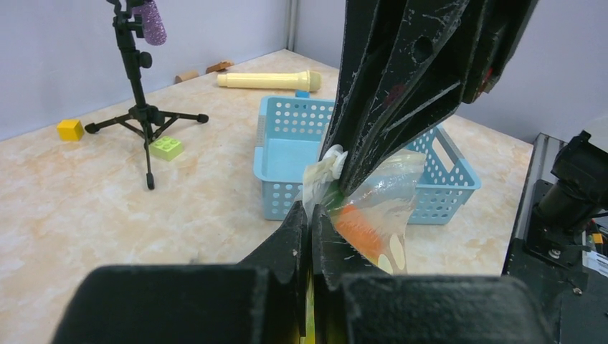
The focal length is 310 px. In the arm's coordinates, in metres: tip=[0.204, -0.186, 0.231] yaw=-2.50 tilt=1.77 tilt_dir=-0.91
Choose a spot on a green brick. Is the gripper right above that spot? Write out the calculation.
Green brick: pixel (167, 148)
Spot straight below the gripper: below the picture
Gap right in the picture ≈ -0.210 m
Gap up in the picture ≈ 0.298 m
Picture right, in the arm's axes = (cos(yaw), sin(yaw)) = (cos(-2.50), sin(-2.50)) = (-0.801, -0.598)
Picture up, in the arm's axes = (-sin(yaw), cos(yaw)) = (0.598, -0.801)
Move = gap right · picture right + gap up · picture up = -0.210 · (-0.801, -0.598) + 0.298 · (0.598, -0.801) = (0.346, -0.113) m
Goal = tip + move = (0.204, -0.186) + (0.346, -0.113) = (0.550, -0.299) m
Length of the move = √(0.346² + (-0.113)²) = 0.364 m
Lined up (within 0.02 m)? 0.364 ≥ 0.02, so no
